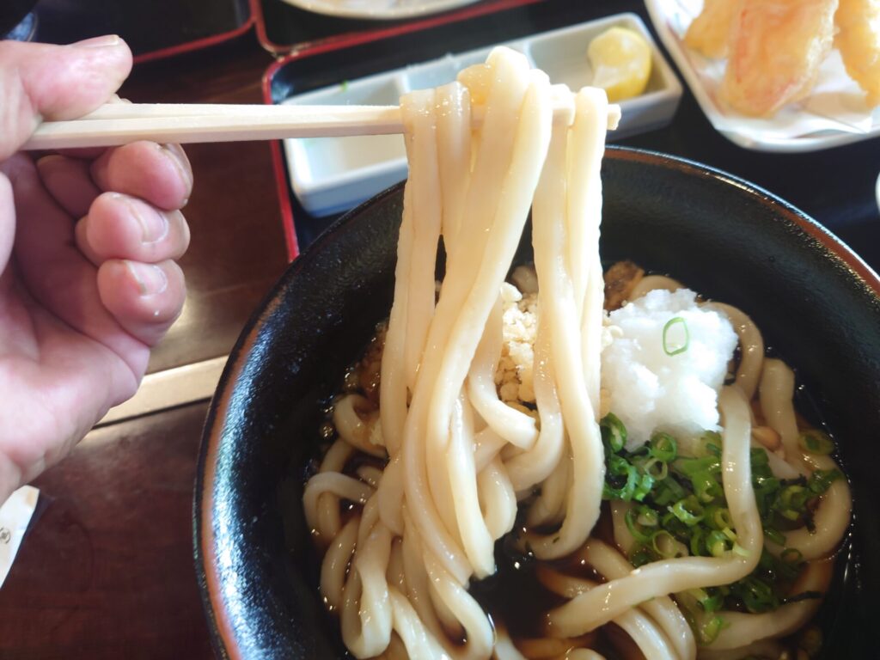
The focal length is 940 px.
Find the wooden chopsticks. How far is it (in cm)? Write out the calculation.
Position in the image: (221, 125)
Edge pixels: (23, 147), (617, 112)
Span in the image = sqrt((617 - 23)^2 + (147 - 112)^2) = 595 px
Real span: about 16.8 cm
Depth = focal length * real span / span in the image = 940 * 16.8 / 595 = 26.5 cm
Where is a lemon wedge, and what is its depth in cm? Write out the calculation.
Position in the image: (620, 63)
Edge pixels: (614, 27), (626, 98)
Span in the image = sqrt((626 - 614)^2 + (98 - 27)^2) = 72 px
Real span: about 3.1 cm
Depth = focal length * real span / span in the image = 940 * 3.1 / 72 = 40.5 cm
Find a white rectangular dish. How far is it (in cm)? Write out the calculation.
Position in the image: (386, 157)
Edge pixels: (287, 165), (656, 51)
Span in the image = sqrt((656 - 287)^2 + (165 - 51)^2) = 386 px
Real span: about 17.5 cm
Depth = focal length * real span / span in the image = 940 * 17.5 / 386 = 42.6 cm
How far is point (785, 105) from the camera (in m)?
0.378
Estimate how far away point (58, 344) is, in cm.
30.3
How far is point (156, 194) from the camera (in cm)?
29.1
